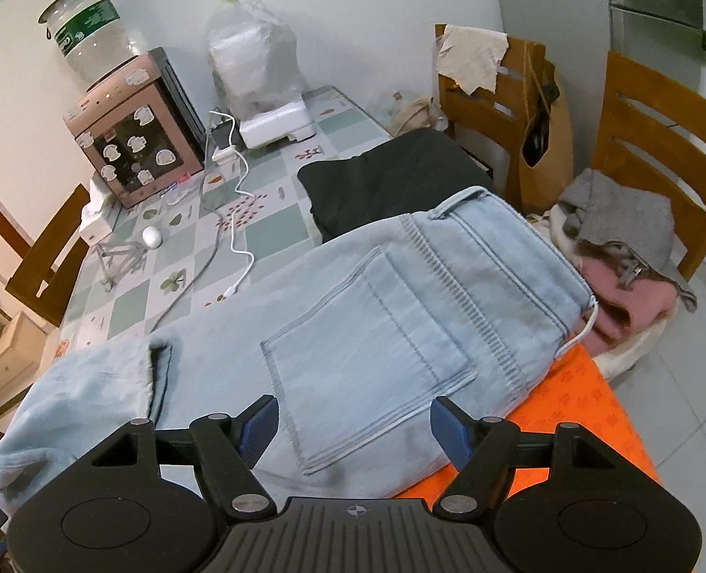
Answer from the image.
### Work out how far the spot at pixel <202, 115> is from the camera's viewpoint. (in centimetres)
It's 89.5 centimetres away.

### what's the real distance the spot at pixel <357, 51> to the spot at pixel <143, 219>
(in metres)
Somewhere around 0.759 metres.

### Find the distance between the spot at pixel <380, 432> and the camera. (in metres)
Maybe 0.253 metres.

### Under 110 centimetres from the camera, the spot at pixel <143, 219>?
yep

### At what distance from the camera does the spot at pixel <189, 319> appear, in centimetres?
The spot at pixel <189, 319> sits about 39.8 centimetres away.

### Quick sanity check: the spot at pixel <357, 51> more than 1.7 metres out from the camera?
nope

